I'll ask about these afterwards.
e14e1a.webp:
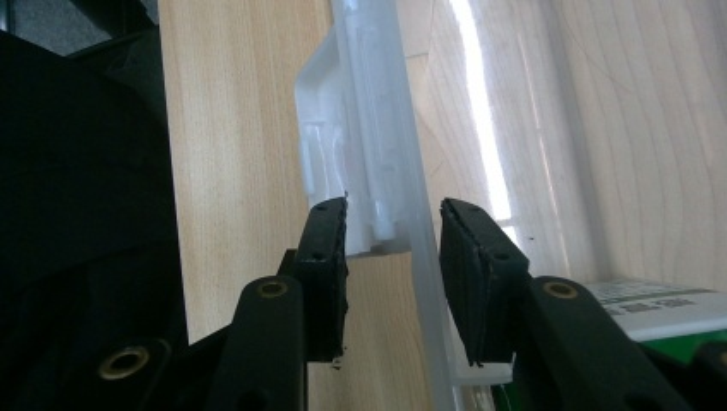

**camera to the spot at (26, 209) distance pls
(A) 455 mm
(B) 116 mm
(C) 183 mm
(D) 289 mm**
(C)

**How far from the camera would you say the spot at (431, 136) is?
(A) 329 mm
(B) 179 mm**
(B)

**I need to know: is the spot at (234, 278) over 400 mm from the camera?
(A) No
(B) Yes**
(A)

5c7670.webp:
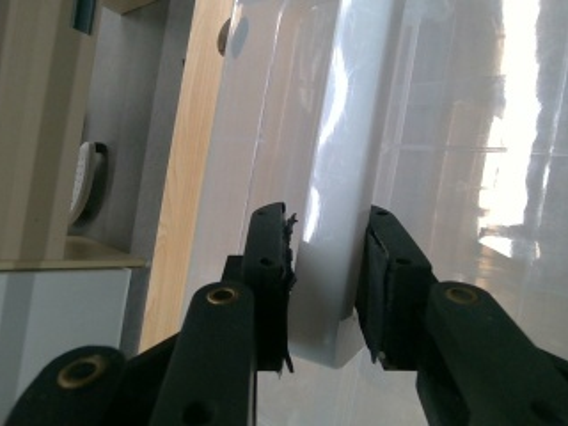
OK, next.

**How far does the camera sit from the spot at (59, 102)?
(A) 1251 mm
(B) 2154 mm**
(A)

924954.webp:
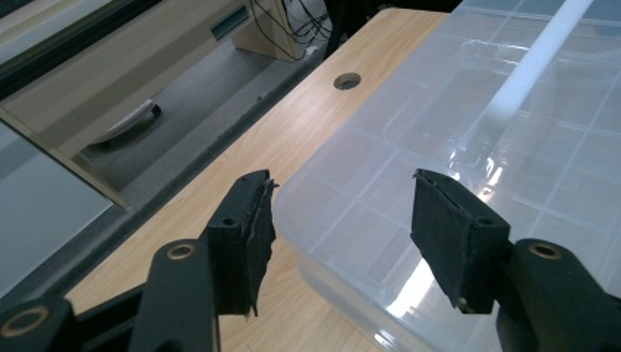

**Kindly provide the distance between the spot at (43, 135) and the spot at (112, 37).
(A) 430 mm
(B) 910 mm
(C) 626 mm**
(A)

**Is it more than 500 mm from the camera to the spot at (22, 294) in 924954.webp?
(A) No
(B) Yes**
(B)

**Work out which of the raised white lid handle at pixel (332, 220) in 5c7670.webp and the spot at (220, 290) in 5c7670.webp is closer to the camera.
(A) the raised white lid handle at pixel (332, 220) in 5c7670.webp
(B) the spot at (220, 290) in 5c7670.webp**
(B)

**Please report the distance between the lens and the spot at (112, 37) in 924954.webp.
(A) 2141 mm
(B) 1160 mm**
(B)

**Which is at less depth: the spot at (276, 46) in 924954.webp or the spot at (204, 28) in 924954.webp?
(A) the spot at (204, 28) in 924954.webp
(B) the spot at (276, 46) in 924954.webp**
(A)

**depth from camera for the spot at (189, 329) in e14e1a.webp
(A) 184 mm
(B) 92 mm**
(A)

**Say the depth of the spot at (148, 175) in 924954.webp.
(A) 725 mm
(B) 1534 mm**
(B)

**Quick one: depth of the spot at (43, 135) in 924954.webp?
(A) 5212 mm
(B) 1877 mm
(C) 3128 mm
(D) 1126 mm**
(D)

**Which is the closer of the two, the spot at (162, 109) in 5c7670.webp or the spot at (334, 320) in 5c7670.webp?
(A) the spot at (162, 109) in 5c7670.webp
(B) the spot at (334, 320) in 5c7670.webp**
(B)

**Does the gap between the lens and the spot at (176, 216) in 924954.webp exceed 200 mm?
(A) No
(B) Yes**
(B)

